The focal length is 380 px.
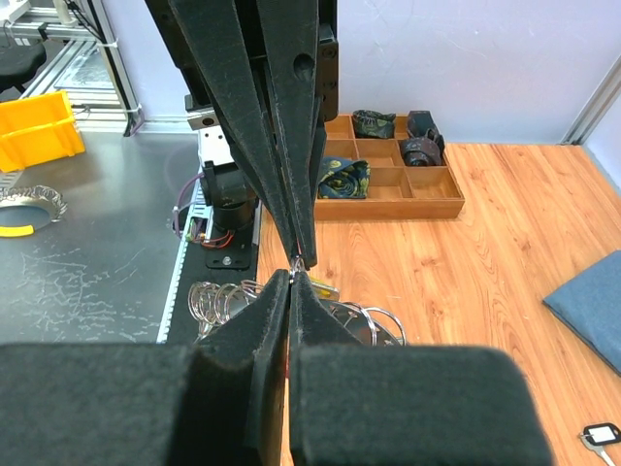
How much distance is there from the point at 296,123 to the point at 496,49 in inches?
30.58

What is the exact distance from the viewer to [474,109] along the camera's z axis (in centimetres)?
84.1

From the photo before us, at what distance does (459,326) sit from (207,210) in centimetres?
46.3

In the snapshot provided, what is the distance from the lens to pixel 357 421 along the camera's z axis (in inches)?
1.16

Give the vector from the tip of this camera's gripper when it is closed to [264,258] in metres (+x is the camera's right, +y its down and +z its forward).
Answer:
(-0.064, 0.026, 0.472)

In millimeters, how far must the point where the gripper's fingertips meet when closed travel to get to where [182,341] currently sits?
430

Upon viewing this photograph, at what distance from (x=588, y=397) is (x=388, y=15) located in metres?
0.686

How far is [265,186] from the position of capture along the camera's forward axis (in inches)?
6.01

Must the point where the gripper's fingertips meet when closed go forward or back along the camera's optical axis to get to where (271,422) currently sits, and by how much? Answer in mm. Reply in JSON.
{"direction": "back", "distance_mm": 82}

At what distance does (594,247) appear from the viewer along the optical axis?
662mm

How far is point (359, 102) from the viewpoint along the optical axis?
0.826 meters

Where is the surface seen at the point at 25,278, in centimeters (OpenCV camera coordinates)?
(-43.5, 7.3, 57.6)

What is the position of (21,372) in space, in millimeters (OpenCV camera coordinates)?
(-24, 12, 32)

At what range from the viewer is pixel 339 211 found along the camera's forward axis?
65.8 cm

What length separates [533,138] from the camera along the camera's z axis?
903mm

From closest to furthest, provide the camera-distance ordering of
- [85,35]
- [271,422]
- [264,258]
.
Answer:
[271,422] < [264,258] < [85,35]

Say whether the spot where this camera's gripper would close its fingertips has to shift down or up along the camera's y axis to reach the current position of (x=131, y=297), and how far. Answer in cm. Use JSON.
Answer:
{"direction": "down", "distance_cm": 8.1}

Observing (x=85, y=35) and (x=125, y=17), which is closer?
(x=125, y=17)

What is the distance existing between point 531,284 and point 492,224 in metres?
0.130

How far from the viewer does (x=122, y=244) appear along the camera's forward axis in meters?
0.625

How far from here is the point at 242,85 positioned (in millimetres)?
136

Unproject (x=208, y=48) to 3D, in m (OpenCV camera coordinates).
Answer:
(-0.034, -0.063, 0.129)

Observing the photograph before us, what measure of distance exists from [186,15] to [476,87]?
825mm

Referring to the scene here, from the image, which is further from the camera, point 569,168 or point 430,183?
point 569,168

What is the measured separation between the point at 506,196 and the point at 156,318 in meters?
0.668

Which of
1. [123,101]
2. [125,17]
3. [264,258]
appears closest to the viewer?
[264,258]

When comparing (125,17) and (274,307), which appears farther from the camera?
(125,17)
